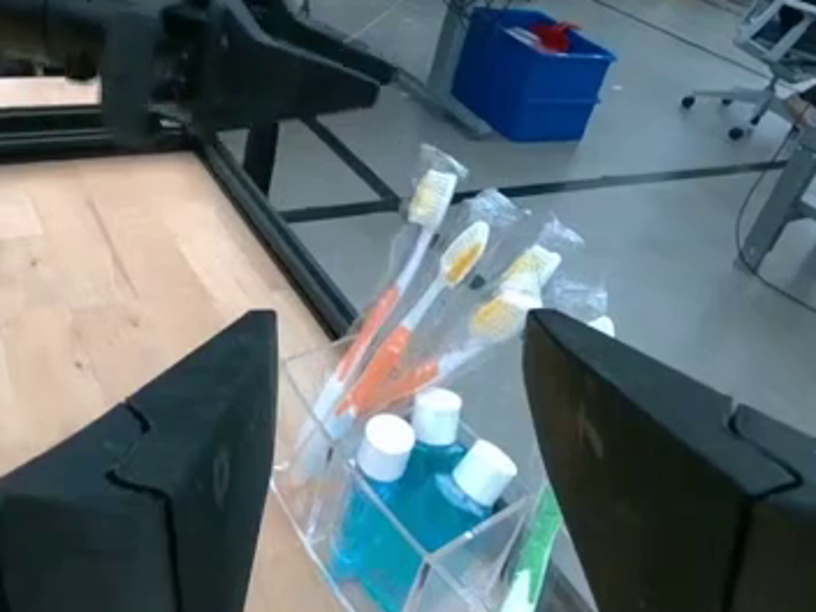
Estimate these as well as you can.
Measuring the white cap located at <487, 469>'s sideways offset from the gripper along the camera's left-to-right axis, is it positive or negative? Answer: Positive.
If you crop this photo from the bottom edge upward, is the white cap located at <487, 469> the last of the two to be cut away, compared with the toothbrush located at <460, 256>? Answer: No.
